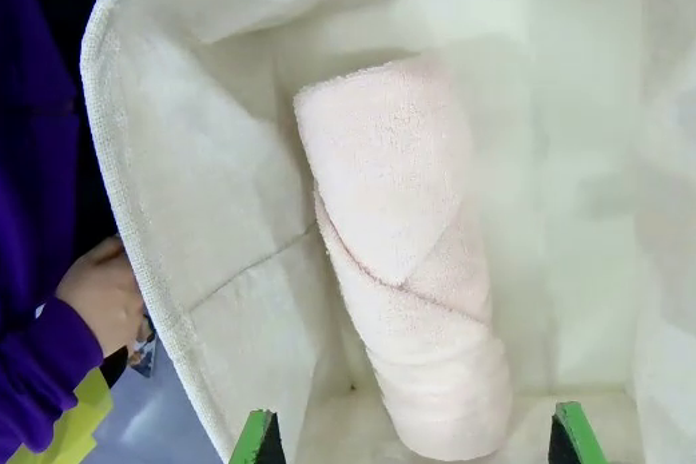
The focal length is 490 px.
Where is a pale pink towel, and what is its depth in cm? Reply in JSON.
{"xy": [385, 130], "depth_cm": 18.3}
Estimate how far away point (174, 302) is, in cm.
18.1
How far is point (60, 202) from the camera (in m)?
0.366
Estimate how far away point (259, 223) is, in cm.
22.7
